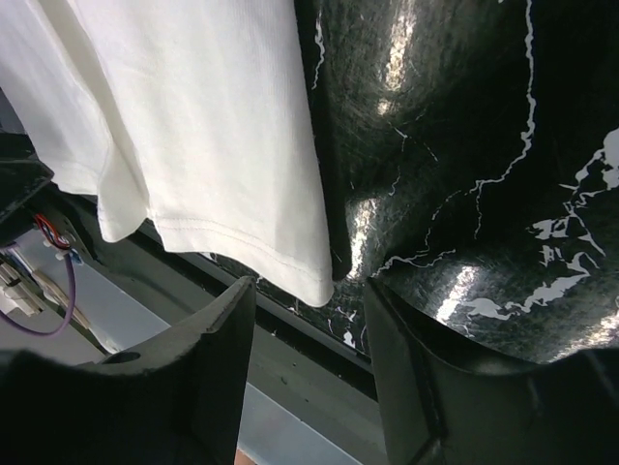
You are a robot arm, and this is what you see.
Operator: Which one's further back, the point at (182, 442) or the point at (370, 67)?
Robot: point at (370, 67)
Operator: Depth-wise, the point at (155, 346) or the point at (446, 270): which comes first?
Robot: point at (155, 346)
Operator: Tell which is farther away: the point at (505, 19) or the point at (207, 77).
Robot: point at (207, 77)
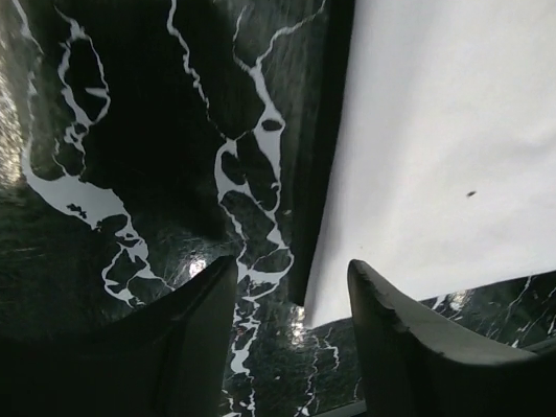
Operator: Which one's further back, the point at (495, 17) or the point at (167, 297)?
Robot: point at (495, 17)
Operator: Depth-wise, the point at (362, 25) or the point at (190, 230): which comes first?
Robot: point at (362, 25)
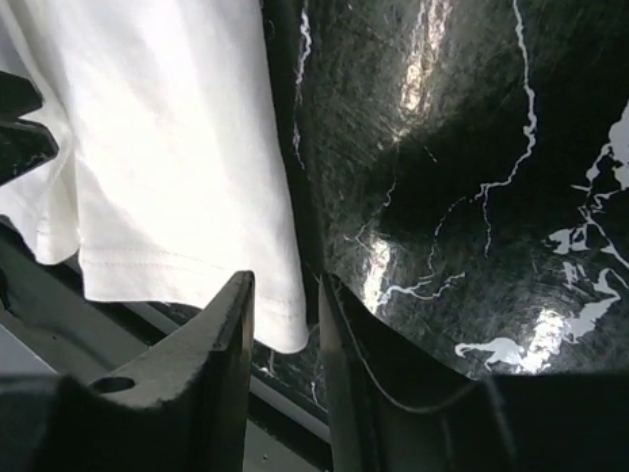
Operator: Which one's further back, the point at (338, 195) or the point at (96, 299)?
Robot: point at (96, 299)
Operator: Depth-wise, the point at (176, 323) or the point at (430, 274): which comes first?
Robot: point at (430, 274)
